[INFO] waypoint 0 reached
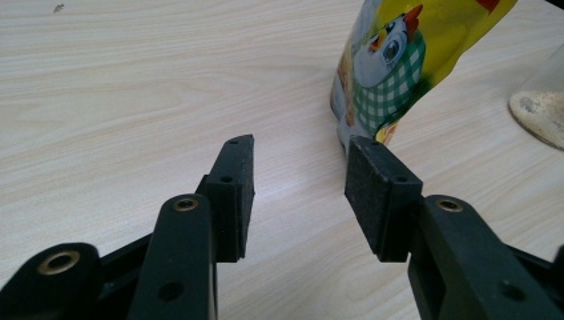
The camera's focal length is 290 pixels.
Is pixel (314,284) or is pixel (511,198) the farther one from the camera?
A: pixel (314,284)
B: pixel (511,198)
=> B
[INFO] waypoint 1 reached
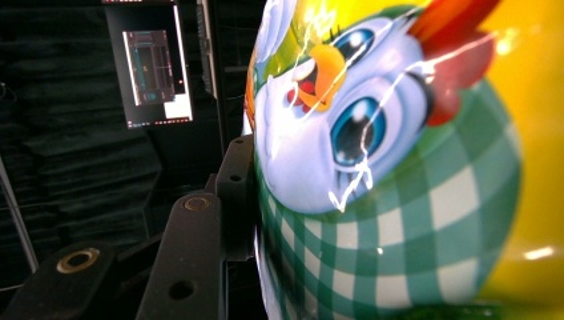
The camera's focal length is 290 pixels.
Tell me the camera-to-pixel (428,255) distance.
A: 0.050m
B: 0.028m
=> A
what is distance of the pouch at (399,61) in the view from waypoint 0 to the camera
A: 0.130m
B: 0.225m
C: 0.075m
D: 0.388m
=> A
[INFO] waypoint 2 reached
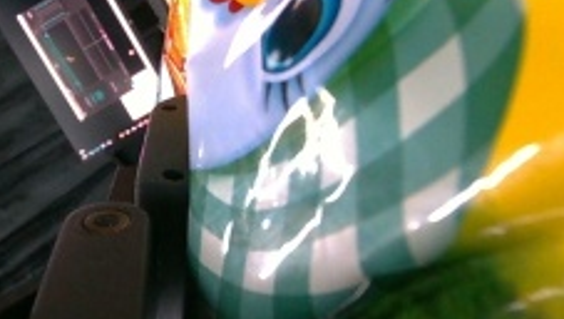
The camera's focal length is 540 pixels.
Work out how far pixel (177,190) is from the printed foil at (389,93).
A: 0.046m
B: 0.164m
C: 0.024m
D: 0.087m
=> A
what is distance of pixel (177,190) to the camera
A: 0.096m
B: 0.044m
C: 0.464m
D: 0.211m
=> A
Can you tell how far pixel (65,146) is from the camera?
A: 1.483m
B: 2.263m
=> B
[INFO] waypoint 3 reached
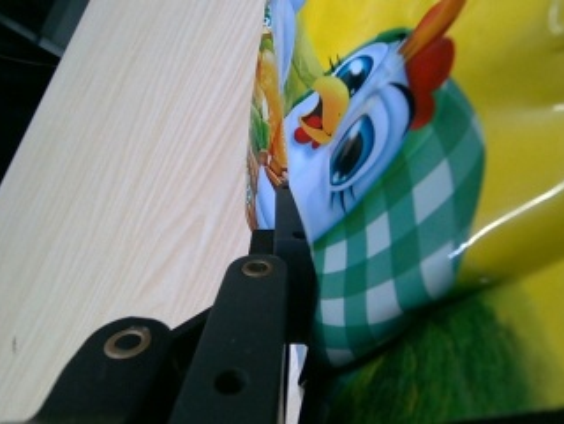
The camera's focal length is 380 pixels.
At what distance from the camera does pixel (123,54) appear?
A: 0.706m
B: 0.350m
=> B
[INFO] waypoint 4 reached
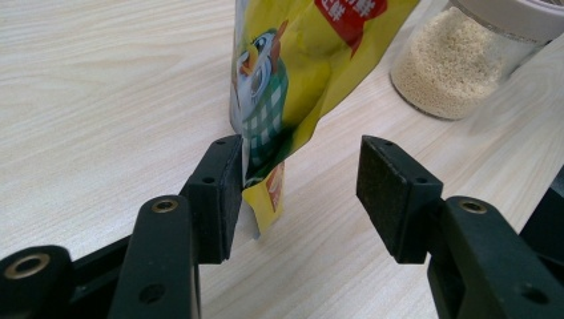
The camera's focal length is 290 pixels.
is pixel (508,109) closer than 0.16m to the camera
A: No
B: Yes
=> A
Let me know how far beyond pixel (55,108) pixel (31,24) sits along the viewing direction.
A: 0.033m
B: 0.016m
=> A
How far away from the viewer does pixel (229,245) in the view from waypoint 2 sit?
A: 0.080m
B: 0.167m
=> A
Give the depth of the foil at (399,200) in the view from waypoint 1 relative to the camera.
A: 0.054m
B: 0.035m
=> A
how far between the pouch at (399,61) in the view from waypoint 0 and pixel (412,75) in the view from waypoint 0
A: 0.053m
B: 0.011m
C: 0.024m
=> B
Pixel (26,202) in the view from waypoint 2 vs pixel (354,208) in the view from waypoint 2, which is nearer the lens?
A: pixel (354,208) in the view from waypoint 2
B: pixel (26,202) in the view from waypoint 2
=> A
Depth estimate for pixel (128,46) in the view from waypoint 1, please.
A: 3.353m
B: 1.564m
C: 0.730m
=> B
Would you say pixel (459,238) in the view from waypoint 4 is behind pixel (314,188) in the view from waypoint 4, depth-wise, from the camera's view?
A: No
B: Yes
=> A
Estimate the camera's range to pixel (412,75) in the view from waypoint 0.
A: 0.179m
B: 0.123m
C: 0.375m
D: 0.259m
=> B
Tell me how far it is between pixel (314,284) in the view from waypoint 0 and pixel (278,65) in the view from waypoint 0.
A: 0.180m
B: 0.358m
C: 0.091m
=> A
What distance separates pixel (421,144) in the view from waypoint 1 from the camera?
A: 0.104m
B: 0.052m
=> B
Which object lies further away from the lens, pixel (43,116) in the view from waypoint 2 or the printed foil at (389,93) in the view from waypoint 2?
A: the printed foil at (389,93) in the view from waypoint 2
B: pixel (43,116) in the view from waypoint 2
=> B
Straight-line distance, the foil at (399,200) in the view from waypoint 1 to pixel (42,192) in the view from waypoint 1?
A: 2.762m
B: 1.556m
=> A
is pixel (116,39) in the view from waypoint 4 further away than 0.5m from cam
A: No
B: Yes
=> A
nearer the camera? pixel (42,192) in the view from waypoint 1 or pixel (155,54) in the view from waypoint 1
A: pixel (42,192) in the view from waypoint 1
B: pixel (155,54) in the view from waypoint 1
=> B
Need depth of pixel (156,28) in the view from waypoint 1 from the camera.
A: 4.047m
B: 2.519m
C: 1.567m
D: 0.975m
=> C
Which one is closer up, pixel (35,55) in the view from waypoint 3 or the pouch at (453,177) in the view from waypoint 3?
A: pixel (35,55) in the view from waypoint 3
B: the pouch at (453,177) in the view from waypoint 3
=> B
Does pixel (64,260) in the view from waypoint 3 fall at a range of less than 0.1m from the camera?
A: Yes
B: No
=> B
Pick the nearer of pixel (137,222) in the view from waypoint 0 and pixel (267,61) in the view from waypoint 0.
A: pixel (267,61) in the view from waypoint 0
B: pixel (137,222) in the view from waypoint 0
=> B
